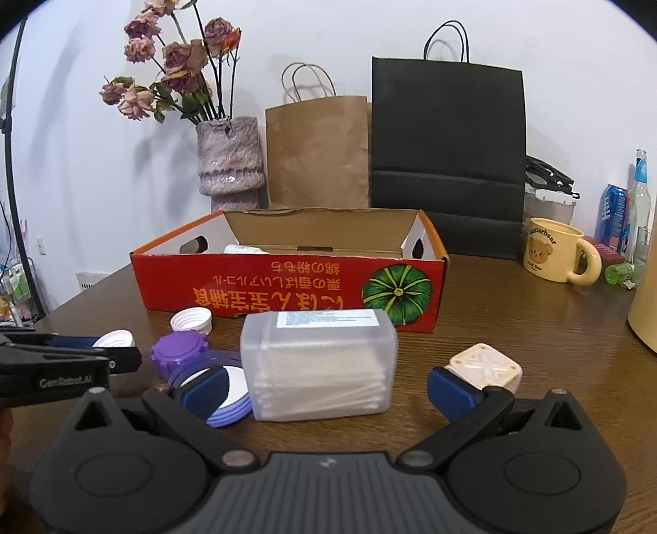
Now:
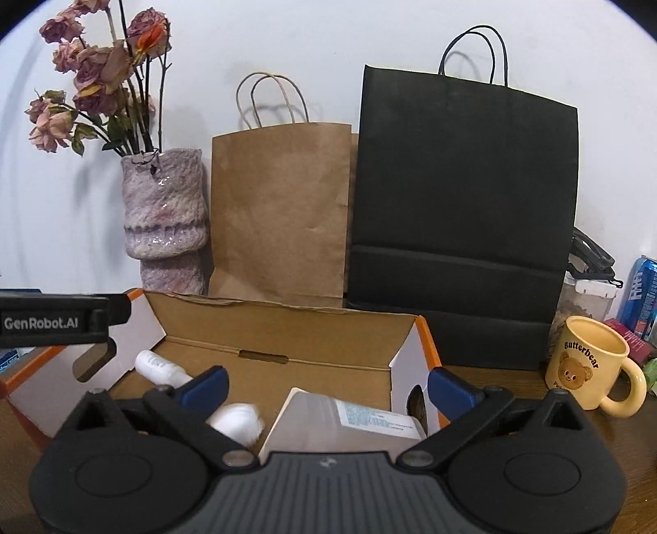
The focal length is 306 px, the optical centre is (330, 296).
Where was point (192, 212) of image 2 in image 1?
[255, 161]
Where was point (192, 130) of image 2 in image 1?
[246, 105]
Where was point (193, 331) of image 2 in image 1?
[261, 237]
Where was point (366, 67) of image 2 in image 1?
[373, 57]
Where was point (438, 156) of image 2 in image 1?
[424, 111]
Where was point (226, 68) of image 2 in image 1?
[269, 59]
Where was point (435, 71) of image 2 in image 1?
[420, 55]
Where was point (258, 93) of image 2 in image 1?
[297, 77]
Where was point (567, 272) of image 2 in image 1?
[526, 184]
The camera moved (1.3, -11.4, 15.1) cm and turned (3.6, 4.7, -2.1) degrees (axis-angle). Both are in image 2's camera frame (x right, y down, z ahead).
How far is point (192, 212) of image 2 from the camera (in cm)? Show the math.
In image 1: (255, 161)
Lens distortion: too large to triangulate
Depth: about 38.1 cm
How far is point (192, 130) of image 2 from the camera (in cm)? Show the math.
In image 1: (246, 105)
Lens distortion: too large to triangulate
Depth: about 41.0 cm
